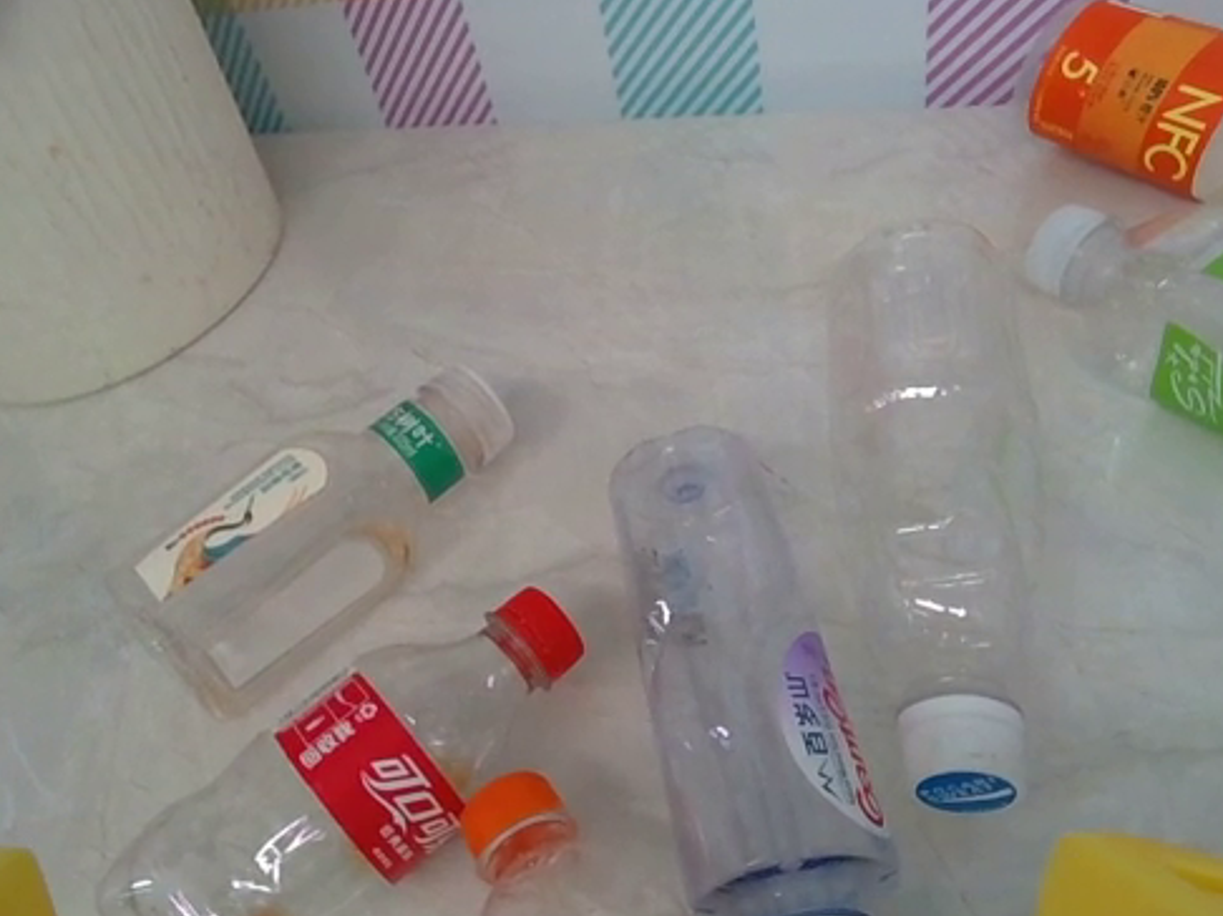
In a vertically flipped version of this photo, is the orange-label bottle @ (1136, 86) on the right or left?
right
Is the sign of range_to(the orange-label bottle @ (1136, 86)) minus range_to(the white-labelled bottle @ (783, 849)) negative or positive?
positive
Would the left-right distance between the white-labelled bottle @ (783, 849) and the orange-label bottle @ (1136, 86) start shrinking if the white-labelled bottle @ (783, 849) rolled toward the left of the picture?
no
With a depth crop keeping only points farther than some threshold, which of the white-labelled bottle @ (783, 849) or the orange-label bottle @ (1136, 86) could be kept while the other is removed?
the orange-label bottle
